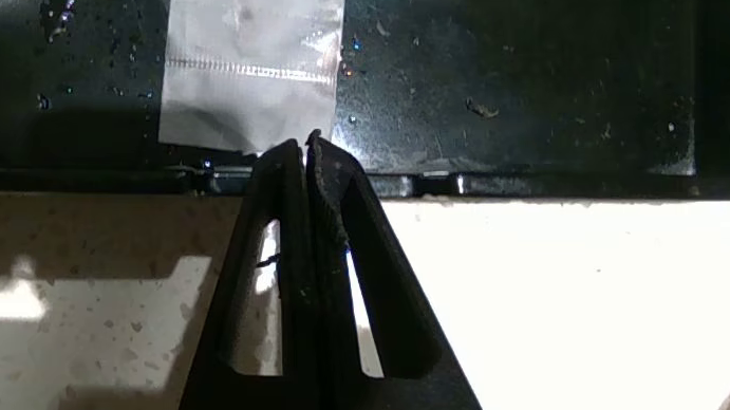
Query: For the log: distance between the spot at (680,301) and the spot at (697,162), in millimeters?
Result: 39 mm
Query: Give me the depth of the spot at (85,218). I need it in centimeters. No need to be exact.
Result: 16 cm
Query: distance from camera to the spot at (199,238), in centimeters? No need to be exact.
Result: 16 cm
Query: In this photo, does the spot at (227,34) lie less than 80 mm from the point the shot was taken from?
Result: No
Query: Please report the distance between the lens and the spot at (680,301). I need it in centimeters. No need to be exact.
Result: 20 cm
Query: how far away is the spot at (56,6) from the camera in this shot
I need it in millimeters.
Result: 162 mm
